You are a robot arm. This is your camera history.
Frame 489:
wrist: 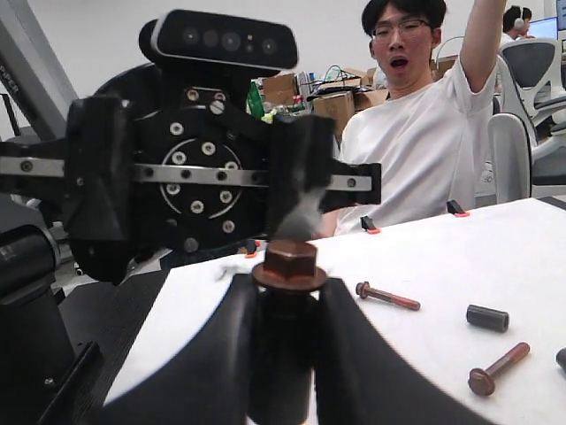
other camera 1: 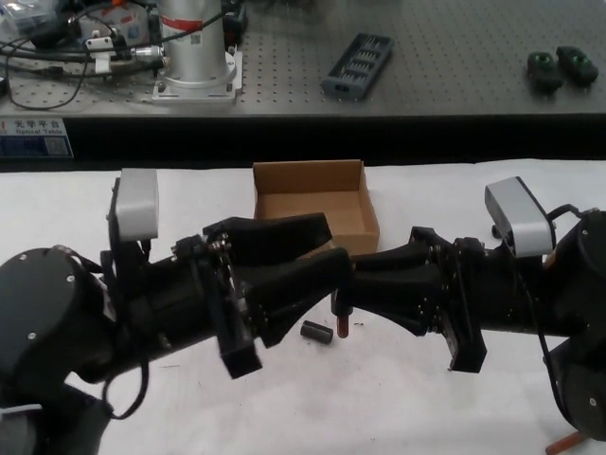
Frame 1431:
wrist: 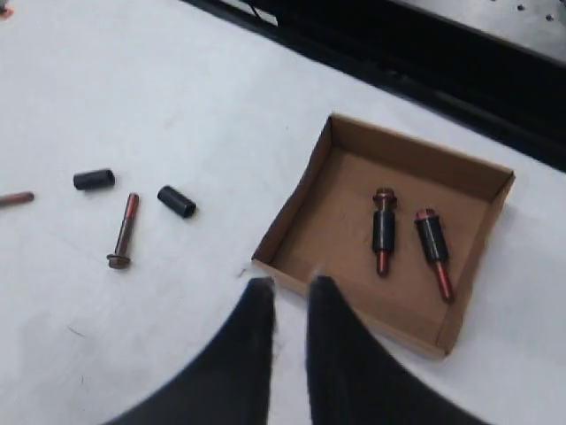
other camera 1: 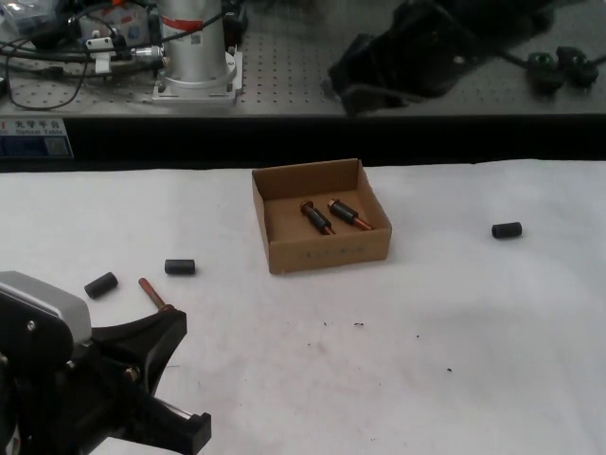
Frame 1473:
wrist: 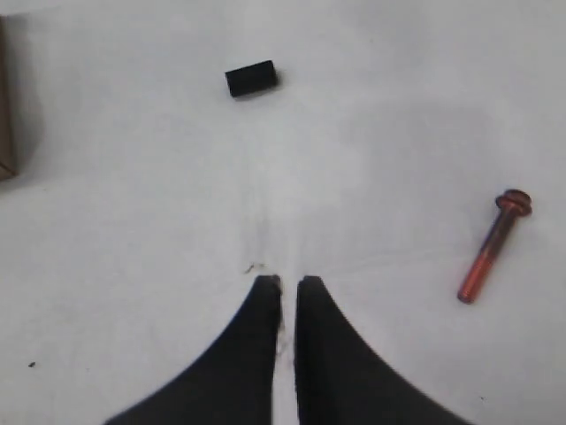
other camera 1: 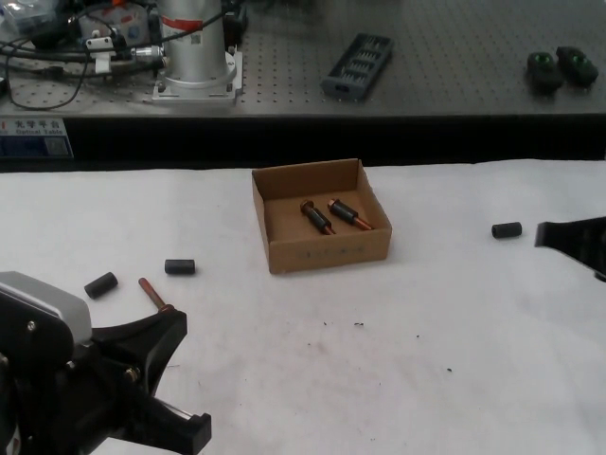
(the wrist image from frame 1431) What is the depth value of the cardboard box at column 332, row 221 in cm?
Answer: 37.5 centimeters
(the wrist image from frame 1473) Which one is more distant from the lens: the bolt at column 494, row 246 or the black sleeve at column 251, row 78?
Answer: The black sleeve
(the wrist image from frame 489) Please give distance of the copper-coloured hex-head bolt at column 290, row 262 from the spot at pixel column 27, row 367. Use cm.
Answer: 42.1 centimeters
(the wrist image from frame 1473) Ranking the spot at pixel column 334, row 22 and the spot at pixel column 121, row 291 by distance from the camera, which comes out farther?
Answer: The spot at pixel column 334, row 22
